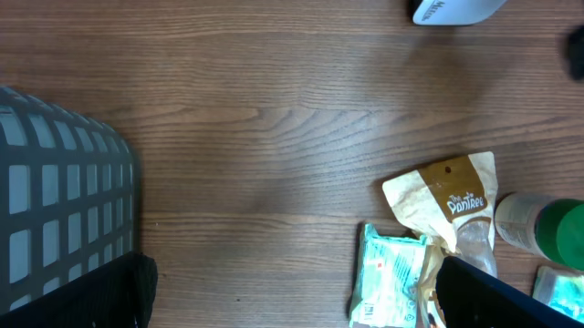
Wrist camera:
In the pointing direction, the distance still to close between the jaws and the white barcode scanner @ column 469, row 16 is 29.5cm.
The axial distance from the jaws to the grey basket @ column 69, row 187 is 9.9cm.
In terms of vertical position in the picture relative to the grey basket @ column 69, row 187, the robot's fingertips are further down.
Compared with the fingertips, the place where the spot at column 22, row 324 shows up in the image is lower.
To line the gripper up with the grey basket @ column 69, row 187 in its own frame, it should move 15.0cm left and 2.8cm down.
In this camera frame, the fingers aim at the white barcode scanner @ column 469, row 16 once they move up.
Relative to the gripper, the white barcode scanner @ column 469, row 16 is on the right.
